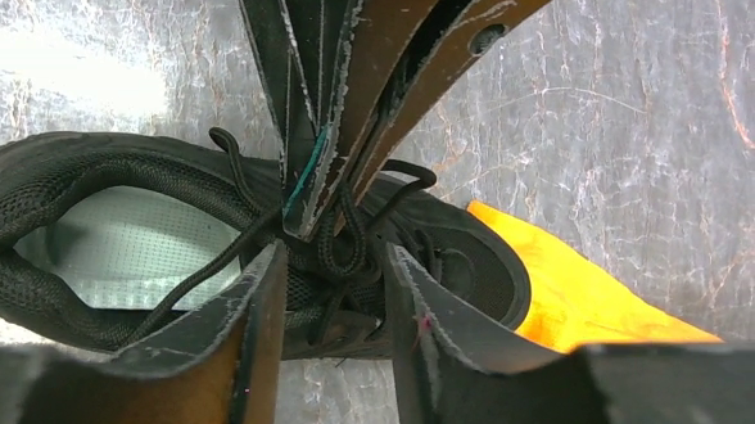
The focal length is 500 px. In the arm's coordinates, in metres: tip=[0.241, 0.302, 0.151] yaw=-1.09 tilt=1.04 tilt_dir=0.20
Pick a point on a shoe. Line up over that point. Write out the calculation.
Shoe: at (75, 234)
Going straight down, the gripper lands at: (307, 262)
Error right in the image ~ -0.072 m
Error up in the image ~ 0.011 m
Image right, in the arm's axes = (cos(yaw), sin(yaw)) = (cos(-1.09), sin(-1.09)) = (0.462, -0.887)
Image up, in the arm's axes = (-sin(yaw), cos(yaw)) = (0.887, 0.462)
Move = error right * image right + error up * image up = -0.072 * (0.462, -0.887) + 0.011 * (0.887, 0.462) = (-0.024, 0.069) m
New position = tip + move = (0.241, 0.302) + (-0.024, 0.069) = (0.217, 0.371) m
Length of the move = sqrt((-0.024)**2 + 0.069**2) = 0.073 m
Already lined up (within 0.02 m)? 0.073 >= 0.02, so no
